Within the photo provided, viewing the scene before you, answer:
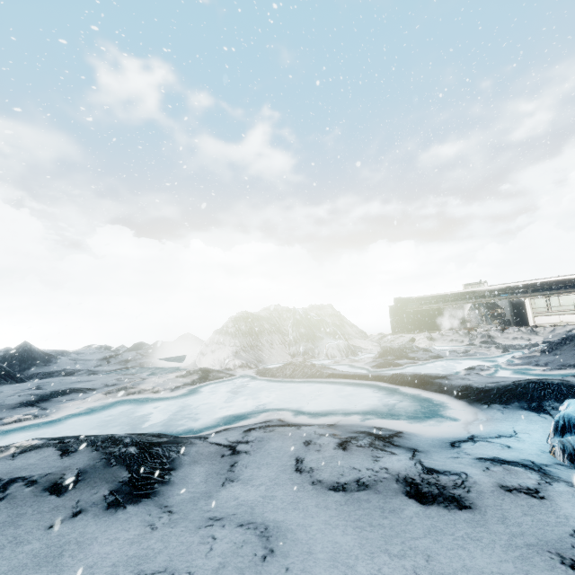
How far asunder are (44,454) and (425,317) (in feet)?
117

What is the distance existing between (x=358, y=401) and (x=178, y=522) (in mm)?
9104

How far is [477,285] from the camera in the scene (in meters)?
36.0

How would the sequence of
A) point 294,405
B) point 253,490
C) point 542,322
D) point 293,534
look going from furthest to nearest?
point 542,322 > point 294,405 > point 253,490 > point 293,534

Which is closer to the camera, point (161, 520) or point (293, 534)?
point (293, 534)

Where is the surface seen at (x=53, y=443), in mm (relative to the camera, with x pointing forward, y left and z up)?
(6812, 5546, -3694)

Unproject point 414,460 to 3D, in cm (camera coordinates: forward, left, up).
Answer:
(546, -241, -329)

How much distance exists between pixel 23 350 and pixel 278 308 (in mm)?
31697

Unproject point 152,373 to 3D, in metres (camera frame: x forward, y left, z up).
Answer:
(26.39, 12.41, -7.88)

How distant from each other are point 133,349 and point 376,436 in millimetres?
79616

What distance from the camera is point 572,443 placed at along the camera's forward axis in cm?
533

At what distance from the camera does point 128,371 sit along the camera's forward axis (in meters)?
31.1

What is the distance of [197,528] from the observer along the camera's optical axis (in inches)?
169

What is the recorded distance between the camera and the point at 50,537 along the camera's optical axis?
423cm

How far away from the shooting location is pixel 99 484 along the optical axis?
212 inches

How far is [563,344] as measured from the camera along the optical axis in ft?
51.0

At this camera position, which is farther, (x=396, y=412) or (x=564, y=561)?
(x=396, y=412)

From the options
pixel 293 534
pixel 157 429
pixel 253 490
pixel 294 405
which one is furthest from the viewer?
pixel 294 405

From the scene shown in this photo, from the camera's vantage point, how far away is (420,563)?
3.40 m

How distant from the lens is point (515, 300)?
28953 mm

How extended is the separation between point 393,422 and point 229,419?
591 centimetres

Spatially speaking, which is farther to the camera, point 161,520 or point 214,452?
point 214,452

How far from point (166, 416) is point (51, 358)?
115 ft
